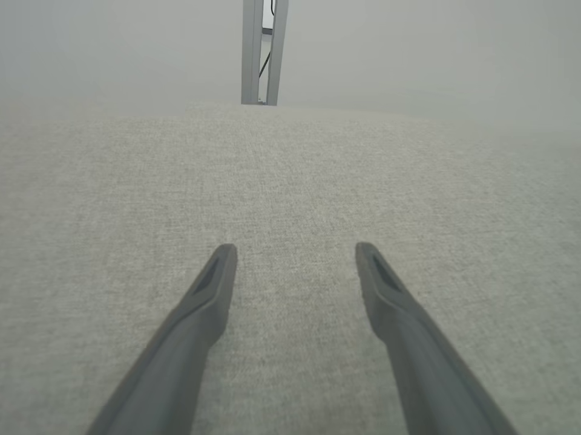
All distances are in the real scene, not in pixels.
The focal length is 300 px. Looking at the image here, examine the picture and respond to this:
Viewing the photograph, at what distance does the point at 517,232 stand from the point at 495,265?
42 mm

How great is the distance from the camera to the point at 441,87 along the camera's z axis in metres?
0.624

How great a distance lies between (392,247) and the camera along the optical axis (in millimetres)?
145

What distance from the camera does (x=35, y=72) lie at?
1.574 feet

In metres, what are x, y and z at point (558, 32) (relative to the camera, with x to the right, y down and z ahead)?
(0.558, -0.389, 0.580)

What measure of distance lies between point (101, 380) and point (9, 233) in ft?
0.275

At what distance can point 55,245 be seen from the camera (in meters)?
0.122

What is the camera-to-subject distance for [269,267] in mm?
126

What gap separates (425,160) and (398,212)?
0.281 ft

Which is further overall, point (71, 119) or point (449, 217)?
point (71, 119)

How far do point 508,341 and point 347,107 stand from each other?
1.909ft

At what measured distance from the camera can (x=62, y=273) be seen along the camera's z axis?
112 mm

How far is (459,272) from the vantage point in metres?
0.138

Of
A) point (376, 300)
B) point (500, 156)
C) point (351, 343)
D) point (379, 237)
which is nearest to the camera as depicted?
point (376, 300)

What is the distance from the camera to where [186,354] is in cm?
6.4

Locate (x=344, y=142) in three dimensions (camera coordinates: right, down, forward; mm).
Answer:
(44, -60, 236)

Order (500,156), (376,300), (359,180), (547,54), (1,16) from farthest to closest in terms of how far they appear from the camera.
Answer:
(547,54)
(1,16)
(500,156)
(359,180)
(376,300)

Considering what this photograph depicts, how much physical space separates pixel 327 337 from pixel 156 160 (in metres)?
0.142

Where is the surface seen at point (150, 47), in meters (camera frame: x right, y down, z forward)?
(-0.225, -0.276, 0.490)

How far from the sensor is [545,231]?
0.573ft

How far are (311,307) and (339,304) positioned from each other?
1.1 cm

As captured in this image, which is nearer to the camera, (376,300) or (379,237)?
(376,300)

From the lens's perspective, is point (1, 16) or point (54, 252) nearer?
point (54, 252)
